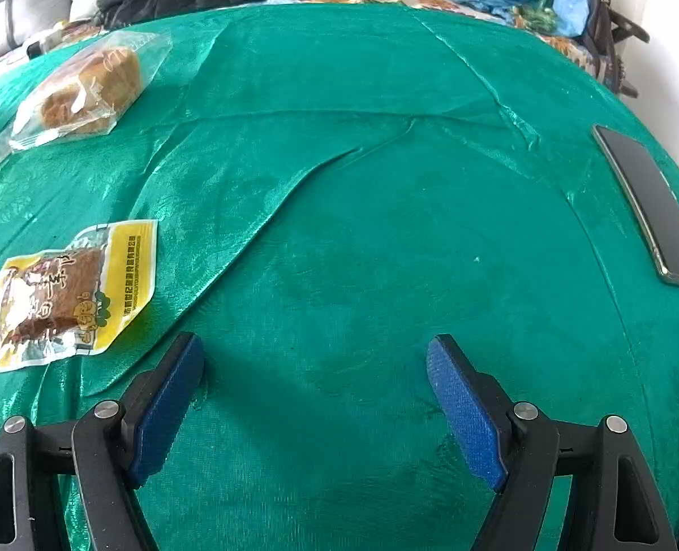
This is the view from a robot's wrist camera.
What depth would a depth sensor at the camera report for the yellow packet located at (67, 297)?

approximately 11.2 centimeters

I need to know if the bread located at (89, 91) is closer than 30 centimeters to the camera. True or false?

true

Work out which of point (535, 70) and point (138, 264) is closer to the camera.

point (138, 264)

In the actual world, the yellow packet located at (67, 297) is how far from point (174, 460)?

approximately 8.1 centimeters

What depth does the camera see point (417, 222) at?

approximately 15.2 centimeters

